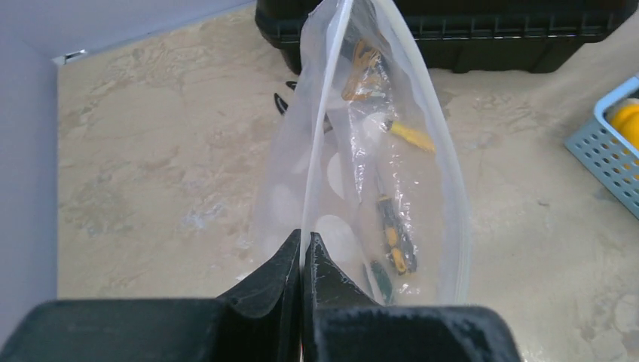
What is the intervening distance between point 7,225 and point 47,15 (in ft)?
1.090

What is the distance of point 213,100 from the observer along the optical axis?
20.18 inches

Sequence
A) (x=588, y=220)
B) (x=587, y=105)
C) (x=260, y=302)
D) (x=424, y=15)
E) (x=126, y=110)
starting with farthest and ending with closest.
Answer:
(x=126, y=110)
(x=587, y=105)
(x=588, y=220)
(x=424, y=15)
(x=260, y=302)

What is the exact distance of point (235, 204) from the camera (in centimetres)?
46.1

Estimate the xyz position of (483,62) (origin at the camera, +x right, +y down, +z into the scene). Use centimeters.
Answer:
(21.7, -16.3, 43.9)

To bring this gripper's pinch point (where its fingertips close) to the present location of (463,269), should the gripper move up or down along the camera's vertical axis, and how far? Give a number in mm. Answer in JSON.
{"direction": "down", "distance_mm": 83}

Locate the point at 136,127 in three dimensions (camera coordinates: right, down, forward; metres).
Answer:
(-0.301, -0.089, 0.519)

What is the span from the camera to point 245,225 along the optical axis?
0.451 m

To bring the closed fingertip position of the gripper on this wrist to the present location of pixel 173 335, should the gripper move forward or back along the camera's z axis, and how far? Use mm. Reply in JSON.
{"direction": "back", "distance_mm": 117}

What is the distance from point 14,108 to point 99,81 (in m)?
0.122

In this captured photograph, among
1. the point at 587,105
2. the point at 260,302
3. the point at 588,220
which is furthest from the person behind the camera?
the point at 587,105

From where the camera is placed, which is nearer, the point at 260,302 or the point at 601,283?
the point at 260,302

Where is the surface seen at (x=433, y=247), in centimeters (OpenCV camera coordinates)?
(14.1, 8.4, 41.6)

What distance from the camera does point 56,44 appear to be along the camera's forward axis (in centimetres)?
56.5

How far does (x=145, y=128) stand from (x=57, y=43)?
0.802 feet

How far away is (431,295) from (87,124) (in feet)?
1.942

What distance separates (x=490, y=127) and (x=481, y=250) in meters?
0.166

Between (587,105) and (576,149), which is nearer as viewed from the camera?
(576,149)

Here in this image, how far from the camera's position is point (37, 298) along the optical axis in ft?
1.472

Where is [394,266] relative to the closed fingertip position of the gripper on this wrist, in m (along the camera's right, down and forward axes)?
(0.096, 0.081, 0.259)

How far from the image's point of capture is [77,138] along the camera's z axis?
0.530m

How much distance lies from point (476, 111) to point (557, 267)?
222 mm

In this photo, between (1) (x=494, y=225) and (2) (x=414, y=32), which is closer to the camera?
(2) (x=414, y=32)

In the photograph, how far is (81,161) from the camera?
516 mm

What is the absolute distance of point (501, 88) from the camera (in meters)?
0.454

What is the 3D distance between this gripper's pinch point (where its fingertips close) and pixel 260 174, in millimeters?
332

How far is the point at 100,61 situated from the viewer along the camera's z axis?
56.7 centimetres
